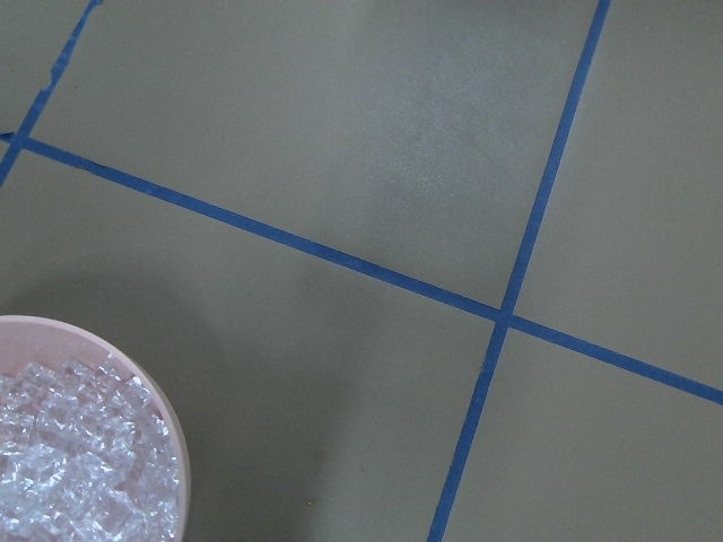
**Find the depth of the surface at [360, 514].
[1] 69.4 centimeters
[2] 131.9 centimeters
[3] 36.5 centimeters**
[3] 36.5 centimeters

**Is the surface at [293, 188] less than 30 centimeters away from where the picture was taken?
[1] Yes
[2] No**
[2] No

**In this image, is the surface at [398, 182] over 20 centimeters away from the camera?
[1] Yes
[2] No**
[1] Yes

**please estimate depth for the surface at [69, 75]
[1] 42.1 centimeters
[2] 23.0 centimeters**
[1] 42.1 centimeters

